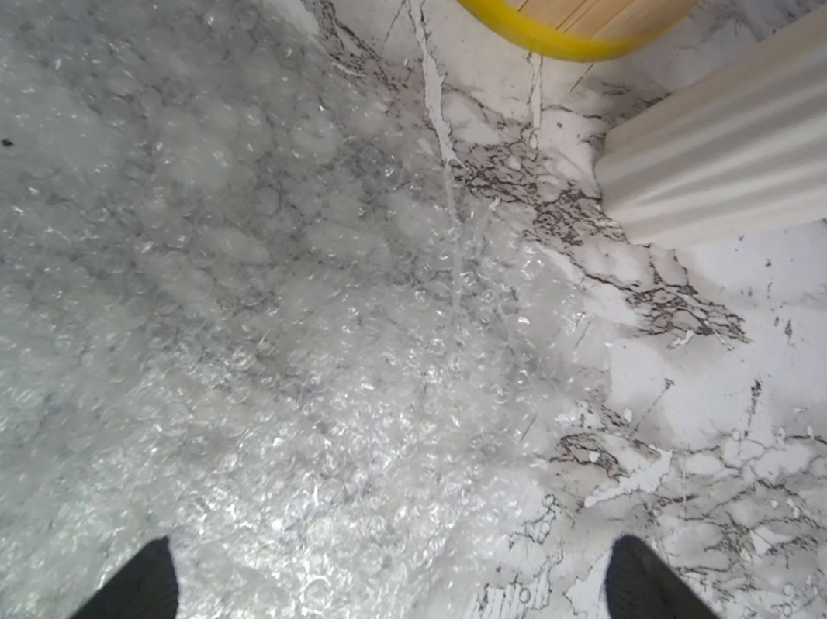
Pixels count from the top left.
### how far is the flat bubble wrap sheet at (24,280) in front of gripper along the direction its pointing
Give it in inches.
3

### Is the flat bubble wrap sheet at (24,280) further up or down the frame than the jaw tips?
up

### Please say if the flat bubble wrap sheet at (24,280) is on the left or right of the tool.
left

